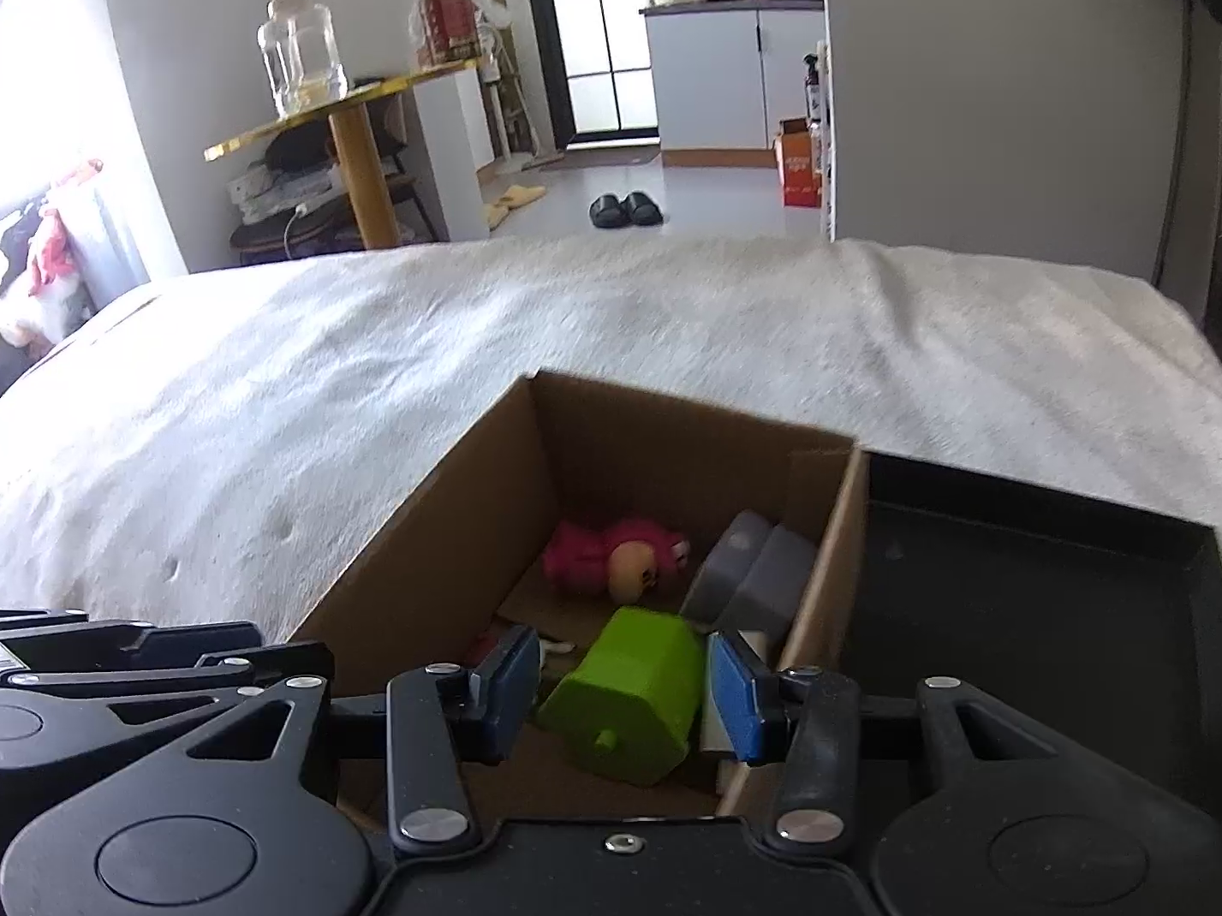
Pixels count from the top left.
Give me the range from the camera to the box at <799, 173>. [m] around 1.897 metres
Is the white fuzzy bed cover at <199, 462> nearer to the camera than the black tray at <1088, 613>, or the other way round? the black tray
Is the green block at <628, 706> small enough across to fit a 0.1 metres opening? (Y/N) Y
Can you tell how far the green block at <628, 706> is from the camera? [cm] around 20.2 centimetres
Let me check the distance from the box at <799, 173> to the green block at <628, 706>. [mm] around 2112 millimetres
